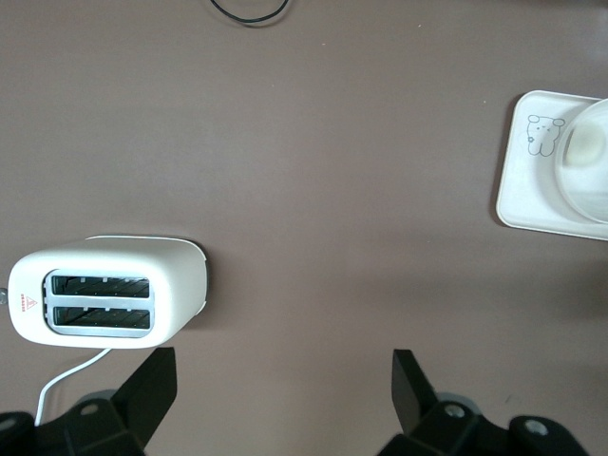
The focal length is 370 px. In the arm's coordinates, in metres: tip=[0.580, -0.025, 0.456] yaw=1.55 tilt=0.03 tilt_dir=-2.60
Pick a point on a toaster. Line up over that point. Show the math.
Toaster: pixel (105, 300)
Spot straight below the gripper: (306, 253)
Gap right in the picture ≈ -0.271 m
Gap up in the picture ≈ -0.046 m
Picture right, in the arm's axes = (cos(yaw), sin(yaw)) = (cos(1.55), sin(1.55)) = (0.021, 1.000)
Picture up, in the arm's axes = (-sin(yaw), cos(yaw)) = (-1.000, 0.021)
Move = gap right × picture right + gap up × picture up = -0.271 × (0.021, 1.000) + (-0.046) × (-1.000, 0.021) = (0.040, -0.272) m
Goal = tip + move = (0.580, -0.025) + (0.040, -0.272) = (0.620, -0.297) m
Length of the move = √(0.040² + (-0.272)²) = 0.275 m
Lined up before the move (within 0.02 m)? 0.275 ≥ 0.02, so no
